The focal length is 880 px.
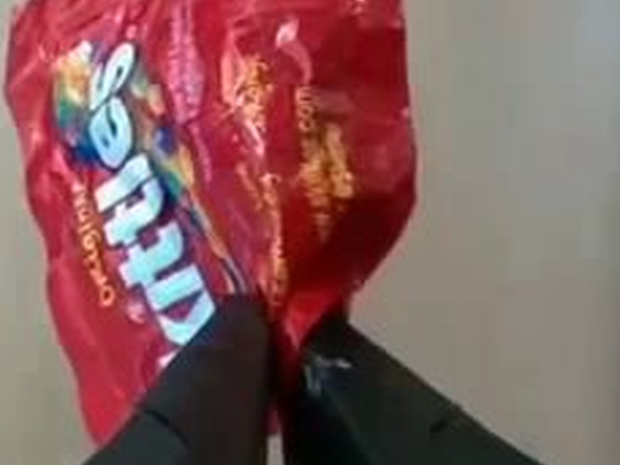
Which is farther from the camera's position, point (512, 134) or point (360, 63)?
point (512, 134)

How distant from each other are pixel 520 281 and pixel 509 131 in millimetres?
32

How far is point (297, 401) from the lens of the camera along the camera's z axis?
8.6 cm

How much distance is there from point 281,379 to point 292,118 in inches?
1.06

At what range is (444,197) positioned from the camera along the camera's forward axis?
19.8 centimetres

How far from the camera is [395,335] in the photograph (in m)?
0.20

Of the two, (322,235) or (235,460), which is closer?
(235,460)

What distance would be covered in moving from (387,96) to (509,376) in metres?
0.11

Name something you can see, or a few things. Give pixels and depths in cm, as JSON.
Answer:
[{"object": "red candy packet", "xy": [232, 169], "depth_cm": 9.9}]

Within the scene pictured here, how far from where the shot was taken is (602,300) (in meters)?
0.19

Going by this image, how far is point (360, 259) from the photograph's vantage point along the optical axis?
98 millimetres

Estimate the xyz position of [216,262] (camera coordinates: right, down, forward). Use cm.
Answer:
(-1.2, 0.3, 10.6)

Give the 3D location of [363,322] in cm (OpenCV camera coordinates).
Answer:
(1.1, 1.9, 19.8)

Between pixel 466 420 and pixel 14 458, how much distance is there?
161 millimetres

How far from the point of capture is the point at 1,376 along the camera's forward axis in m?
0.21

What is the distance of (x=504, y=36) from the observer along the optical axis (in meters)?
0.20

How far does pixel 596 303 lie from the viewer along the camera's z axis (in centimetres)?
19.0
